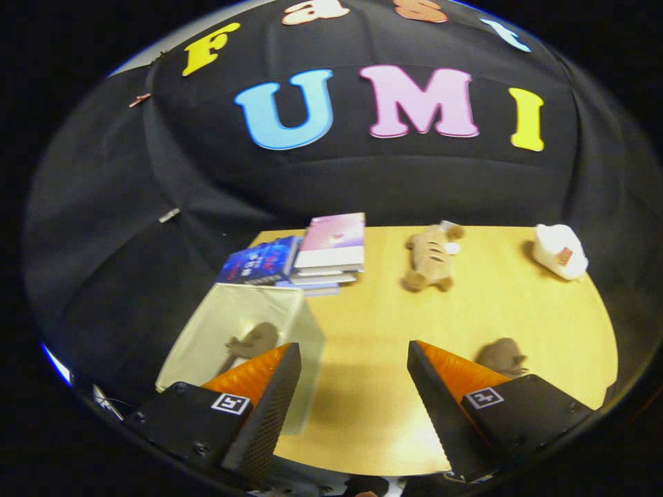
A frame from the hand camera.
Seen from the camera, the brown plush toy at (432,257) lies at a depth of 0.492 meters.
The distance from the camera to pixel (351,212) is 0.816 meters.
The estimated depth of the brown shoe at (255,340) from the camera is 0.420 meters.
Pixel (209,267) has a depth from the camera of 1.001 meters.
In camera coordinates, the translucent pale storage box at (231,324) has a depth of 0.431 meters.
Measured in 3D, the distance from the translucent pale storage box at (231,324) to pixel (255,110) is 0.752 meters.
